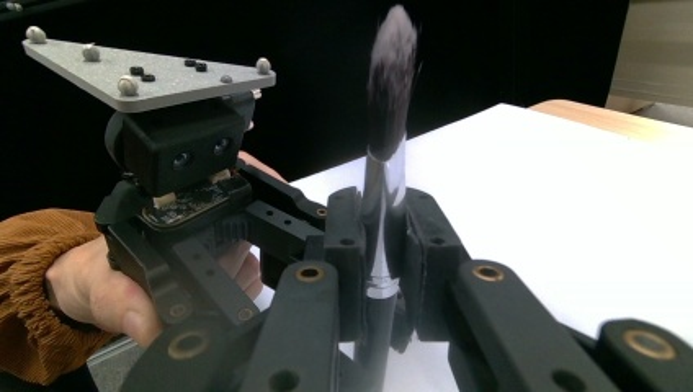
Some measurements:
Is the makeup brush near (391, 80) at less than 0.03 meters from the camera? (Y/N)
N
What distance separates the spot at (381, 350) from the camera? Round it.
About 0.10 meters
distance the spot at (500, 17) and the makeup brush near (391, 80)
Round it.
About 1.01 meters
